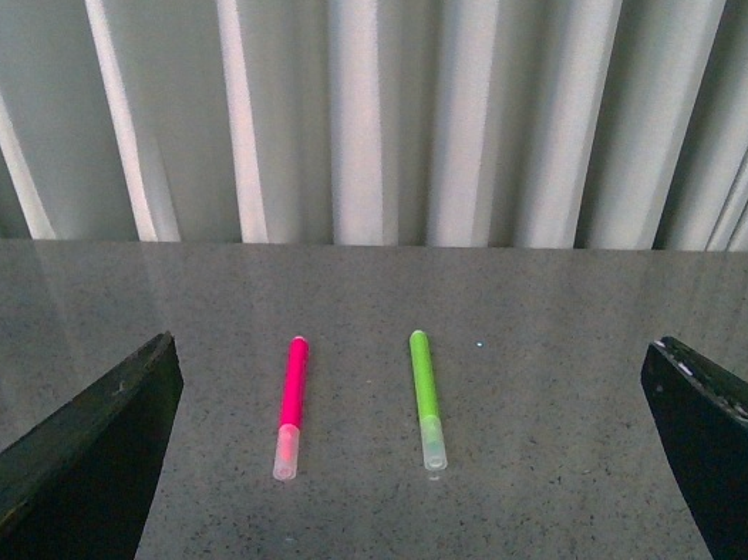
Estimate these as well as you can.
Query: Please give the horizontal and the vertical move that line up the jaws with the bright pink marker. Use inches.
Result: 2.3 to the left and 10.5 down
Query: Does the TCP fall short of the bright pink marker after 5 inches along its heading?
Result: yes
